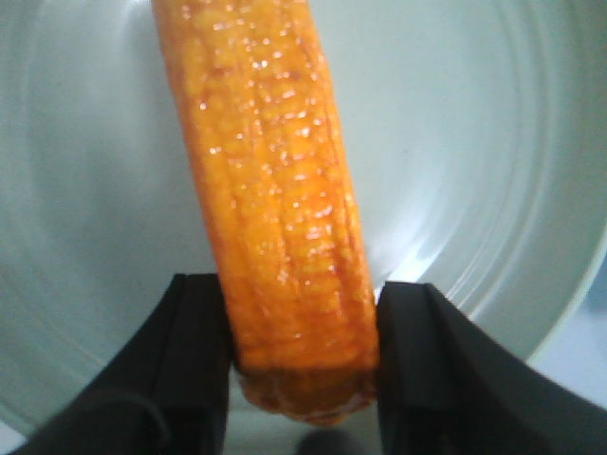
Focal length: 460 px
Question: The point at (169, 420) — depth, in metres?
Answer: 0.076 m

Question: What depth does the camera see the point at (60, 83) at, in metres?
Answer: 0.129 m

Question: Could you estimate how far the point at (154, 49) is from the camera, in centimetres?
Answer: 13.2 cm

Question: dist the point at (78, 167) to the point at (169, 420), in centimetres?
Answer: 8.3 cm

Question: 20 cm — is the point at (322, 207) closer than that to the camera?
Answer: Yes

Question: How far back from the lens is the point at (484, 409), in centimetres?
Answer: 7.2 cm

